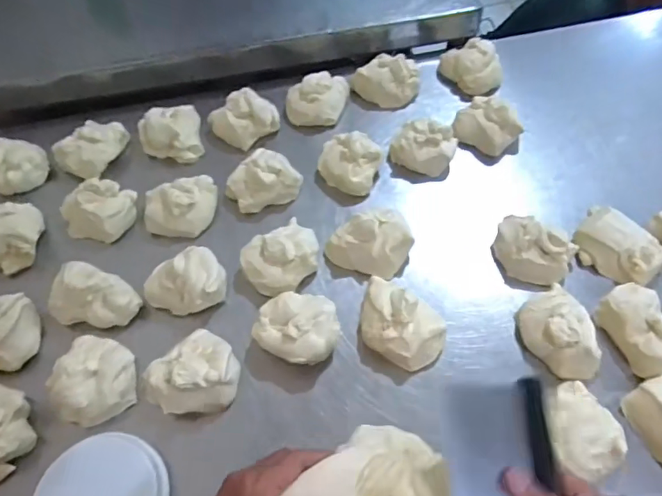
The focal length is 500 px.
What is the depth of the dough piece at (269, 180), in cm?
77.1
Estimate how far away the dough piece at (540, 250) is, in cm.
68.4
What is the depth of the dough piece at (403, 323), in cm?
63.7
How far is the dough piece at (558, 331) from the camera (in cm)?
62.3
